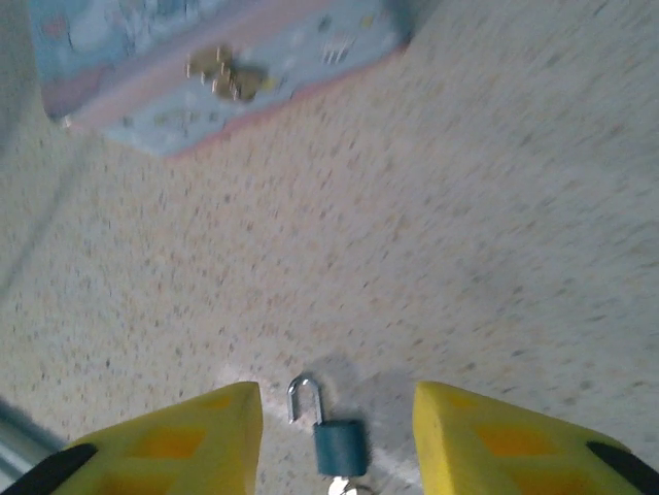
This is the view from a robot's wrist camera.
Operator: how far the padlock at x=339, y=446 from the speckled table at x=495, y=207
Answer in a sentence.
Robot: A straight line from the padlock at x=339, y=446 to the speckled table at x=495, y=207 would be 13.5 cm long.
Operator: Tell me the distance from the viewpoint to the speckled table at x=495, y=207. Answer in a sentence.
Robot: The estimated depth of the speckled table at x=495, y=207 from the camera is 18.7 cm.
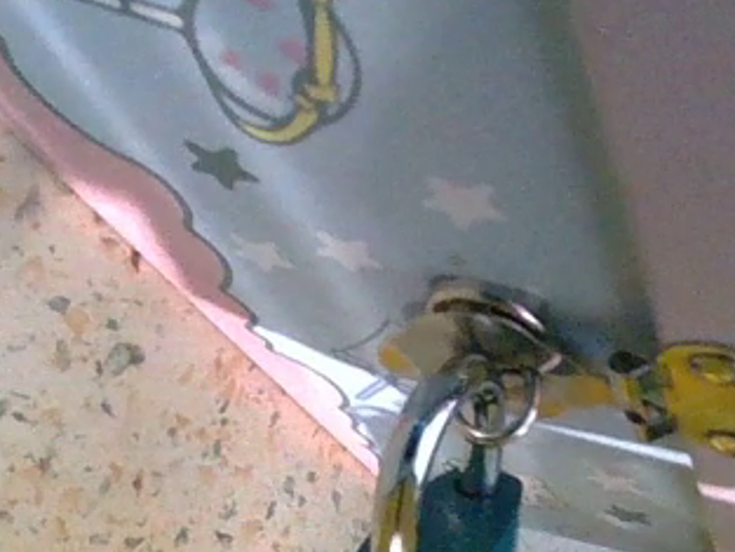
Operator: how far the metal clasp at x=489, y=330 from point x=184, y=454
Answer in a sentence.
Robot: A straight line from the metal clasp at x=489, y=330 to point x=184, y=454 would be 5.1 cm long.
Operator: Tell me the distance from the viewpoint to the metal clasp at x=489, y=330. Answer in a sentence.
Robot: The estimated depth of the metal clasp at x=489, y=330 from the camera is 8.3 cm.
